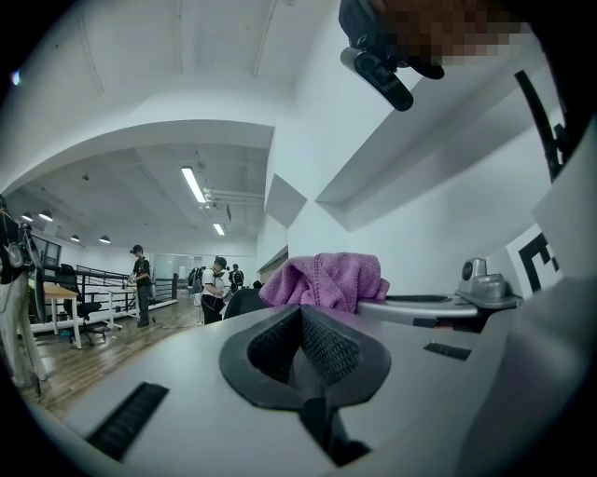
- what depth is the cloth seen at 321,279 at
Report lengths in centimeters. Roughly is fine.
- Approximately 13 cm.
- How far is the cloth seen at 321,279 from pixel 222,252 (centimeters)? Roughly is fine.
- Approximately 534 cm.
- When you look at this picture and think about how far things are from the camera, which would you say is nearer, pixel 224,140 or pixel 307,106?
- Pixel 307,106.
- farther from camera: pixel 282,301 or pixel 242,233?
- Pixel 242,233.
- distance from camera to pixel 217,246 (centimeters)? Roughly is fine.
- Approximately 465 cm.
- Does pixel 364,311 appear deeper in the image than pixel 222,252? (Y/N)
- N.
